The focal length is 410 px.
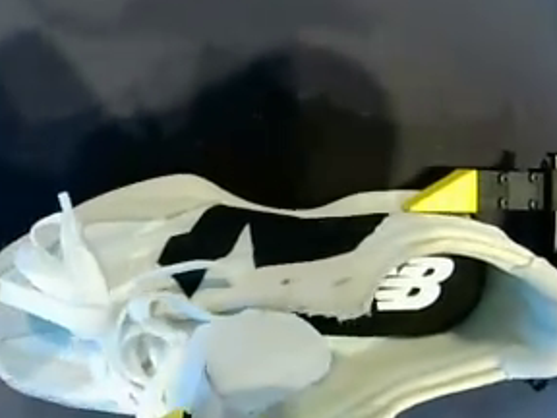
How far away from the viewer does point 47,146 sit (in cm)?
19.6

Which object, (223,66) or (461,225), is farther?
(223,66)

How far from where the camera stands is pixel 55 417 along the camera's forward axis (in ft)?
0.704

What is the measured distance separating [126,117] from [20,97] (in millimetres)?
65

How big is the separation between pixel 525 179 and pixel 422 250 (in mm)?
92

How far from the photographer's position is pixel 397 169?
0.231 metres

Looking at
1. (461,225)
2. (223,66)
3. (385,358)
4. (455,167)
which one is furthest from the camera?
(455,167)

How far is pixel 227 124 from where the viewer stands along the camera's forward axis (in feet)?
0.695

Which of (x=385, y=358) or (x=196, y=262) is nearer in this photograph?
(x=196, y=262)

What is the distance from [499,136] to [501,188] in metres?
0.072

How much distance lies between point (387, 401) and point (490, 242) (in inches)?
3.06

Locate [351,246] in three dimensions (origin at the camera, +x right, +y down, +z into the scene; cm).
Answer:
(2.7, 1.3, 14.8)

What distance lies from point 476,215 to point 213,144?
145 millimetres

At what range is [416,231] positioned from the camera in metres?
0.154

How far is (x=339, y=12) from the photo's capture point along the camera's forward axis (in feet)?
0.701

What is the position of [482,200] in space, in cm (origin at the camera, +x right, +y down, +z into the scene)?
(10.3, -0.7, 18.7)

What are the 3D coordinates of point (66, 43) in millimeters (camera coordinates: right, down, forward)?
(-111, -95, 190)

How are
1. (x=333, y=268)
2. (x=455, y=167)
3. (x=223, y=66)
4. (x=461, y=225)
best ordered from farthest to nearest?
1. (x=455, y=167)
2. (x=223, y=66)
3. (x=461, y=225)
4. (x=333, y=268)

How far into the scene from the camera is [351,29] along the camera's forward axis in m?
0.216

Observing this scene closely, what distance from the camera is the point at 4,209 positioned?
7.68 inches

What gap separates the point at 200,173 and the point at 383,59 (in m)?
0.124

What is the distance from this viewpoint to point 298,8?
0.210 meters
